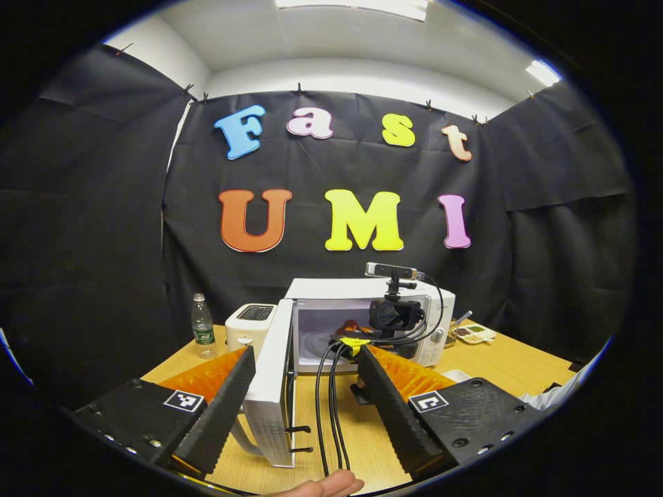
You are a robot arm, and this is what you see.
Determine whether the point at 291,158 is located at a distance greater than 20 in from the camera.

Yes

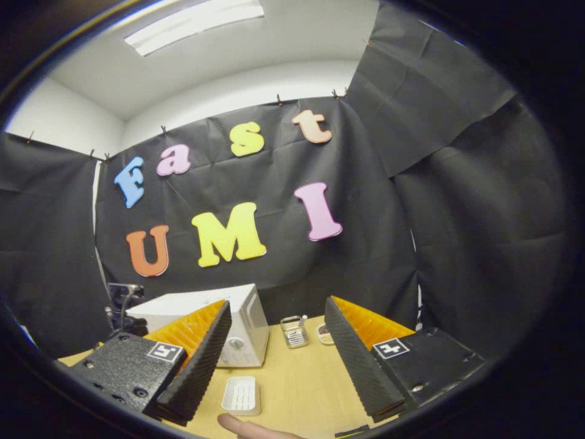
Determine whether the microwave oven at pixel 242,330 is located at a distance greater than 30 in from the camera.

No

